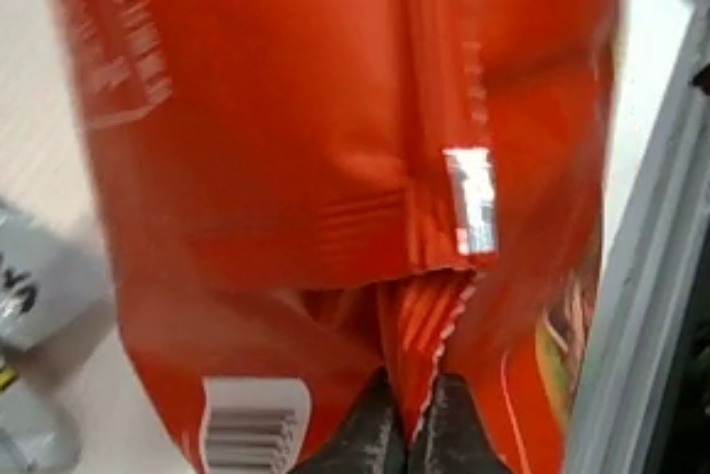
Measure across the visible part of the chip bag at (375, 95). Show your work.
True size ≈ 8.6 cm
Opposite edges: (77, 95), (610, 95)
Size in pixels = 610 − 77 = 533 px
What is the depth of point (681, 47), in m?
0.570
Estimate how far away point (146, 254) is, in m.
0.159
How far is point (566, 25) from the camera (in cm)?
14.1
